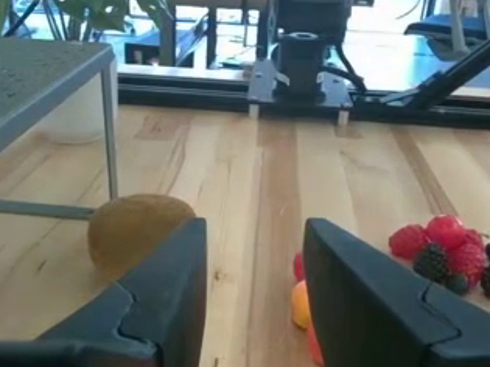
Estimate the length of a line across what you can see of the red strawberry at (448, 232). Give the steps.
True size ≈ 2.6 cm
Edge pixels: (433, 218), (461, 245)
Apparent size = √((461 - 433)² + (245 - 218)²) = 39 px
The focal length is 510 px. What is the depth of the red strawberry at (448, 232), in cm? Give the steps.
Depth = focal length · true size / apparent size = 510 · 2.6 / 39 = 34.0 cm
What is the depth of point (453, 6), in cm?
276.8
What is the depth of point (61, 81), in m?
0.269
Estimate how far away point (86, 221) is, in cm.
38.9
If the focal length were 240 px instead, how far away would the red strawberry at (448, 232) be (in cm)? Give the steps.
Depth = focal length · true size / apparent size = 240 · 2.6 / 39 = 16.0 cm
